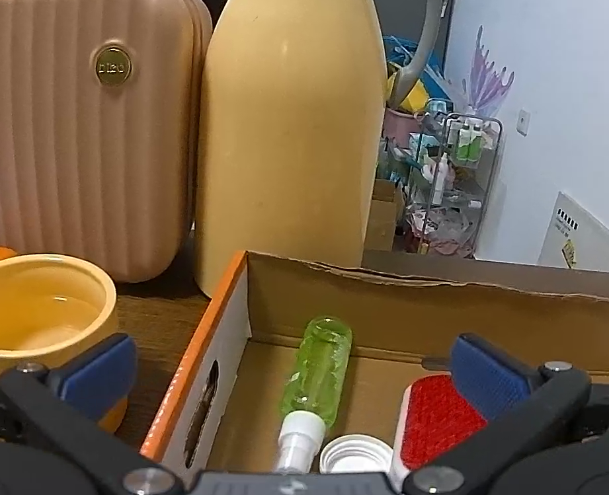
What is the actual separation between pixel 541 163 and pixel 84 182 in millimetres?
1539

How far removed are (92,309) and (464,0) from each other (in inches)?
104.68

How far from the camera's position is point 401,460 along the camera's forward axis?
19.4cm

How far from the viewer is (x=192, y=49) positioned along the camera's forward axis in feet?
1.027

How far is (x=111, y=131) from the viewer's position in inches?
12.18

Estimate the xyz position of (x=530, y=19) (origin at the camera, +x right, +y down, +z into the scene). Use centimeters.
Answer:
(85.7, -84.2, 157.6)

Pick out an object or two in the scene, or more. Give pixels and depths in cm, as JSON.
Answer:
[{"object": "yellow mug", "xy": [32, 324], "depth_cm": 26.3}, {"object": "cardboard box", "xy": [429, 297], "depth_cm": 31.7}, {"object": "white cap", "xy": [356, 453], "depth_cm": 23.8}, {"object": "ribbed peach case", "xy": [26, 119], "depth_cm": 30.1}, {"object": "green spray bottle", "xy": [320, 370], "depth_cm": 28.1}, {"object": "red lint brush", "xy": [436, 410], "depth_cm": 23.6}]

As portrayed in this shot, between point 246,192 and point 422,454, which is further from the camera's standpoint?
point 246,192

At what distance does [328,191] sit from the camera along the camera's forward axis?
13.60 inches

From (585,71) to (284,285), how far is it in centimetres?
134.7

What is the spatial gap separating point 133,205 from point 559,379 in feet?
0.998

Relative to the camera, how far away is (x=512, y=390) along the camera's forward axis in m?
0.103

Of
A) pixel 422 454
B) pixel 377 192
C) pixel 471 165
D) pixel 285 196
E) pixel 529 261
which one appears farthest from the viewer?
pixel 377 192

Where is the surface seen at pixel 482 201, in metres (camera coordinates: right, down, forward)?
(0.745, -0.187, 1.974)

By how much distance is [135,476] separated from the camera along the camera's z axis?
6.2 centimetres

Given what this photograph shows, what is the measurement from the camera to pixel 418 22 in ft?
8.529

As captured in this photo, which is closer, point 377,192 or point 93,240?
point 93,240

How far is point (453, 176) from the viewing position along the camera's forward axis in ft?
6.447
